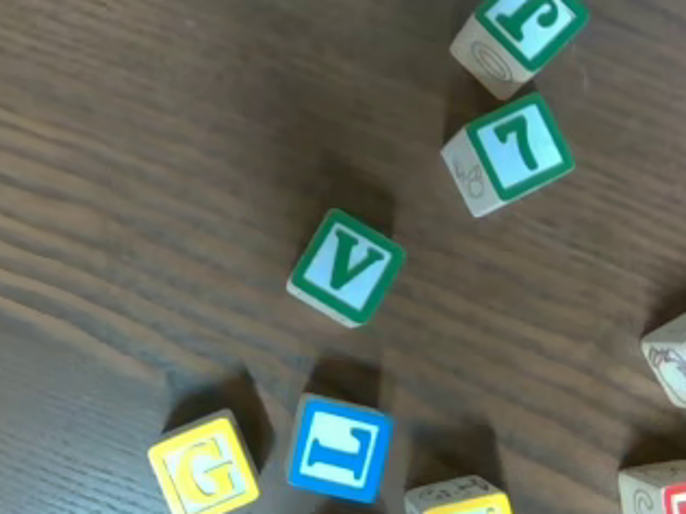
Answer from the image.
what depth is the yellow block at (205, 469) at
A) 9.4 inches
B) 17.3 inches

A

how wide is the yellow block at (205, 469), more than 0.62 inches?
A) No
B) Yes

B

